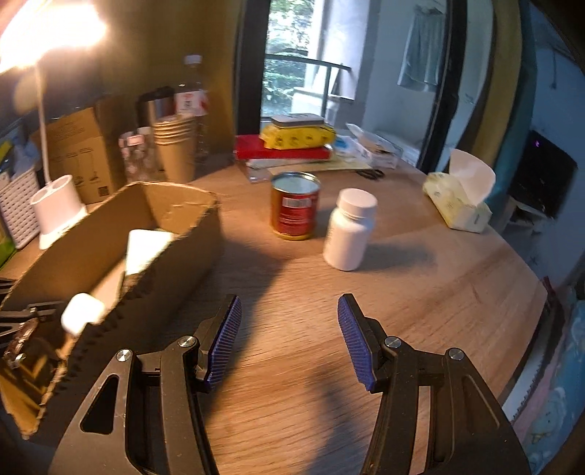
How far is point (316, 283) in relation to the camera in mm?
214

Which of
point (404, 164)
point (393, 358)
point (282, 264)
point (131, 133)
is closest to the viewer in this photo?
point (393, 358)

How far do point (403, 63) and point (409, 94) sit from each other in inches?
24.71

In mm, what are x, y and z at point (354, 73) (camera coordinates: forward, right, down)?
(1699, 648, -1620)

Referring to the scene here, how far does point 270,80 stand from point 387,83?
124.2 centimetres

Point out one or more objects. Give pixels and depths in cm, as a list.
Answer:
- box (109, 234): 19.0 cm
- tissue pack (460, 204): 27.9 cm
- yellow pack (295, 137): 38.2 cm
- white pill bottle (351, 228): 19.5 cm
- red tin can (293, 205): 23.1 cm

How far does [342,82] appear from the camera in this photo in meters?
1.857

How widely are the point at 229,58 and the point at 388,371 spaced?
1.562ft

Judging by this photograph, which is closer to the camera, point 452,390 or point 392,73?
point 452,390

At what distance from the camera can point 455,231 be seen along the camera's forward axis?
0.978 feet

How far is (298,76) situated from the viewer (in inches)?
78.85

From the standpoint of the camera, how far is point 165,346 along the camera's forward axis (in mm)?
147

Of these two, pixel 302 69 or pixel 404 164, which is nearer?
pixel 404 164

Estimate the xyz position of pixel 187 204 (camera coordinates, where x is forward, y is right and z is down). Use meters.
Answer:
(0.213, -0.103, -0.036)

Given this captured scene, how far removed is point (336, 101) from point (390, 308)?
2.245m

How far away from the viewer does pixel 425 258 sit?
0.813ft

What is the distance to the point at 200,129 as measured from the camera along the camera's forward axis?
353mm

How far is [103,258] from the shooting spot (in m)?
0.184
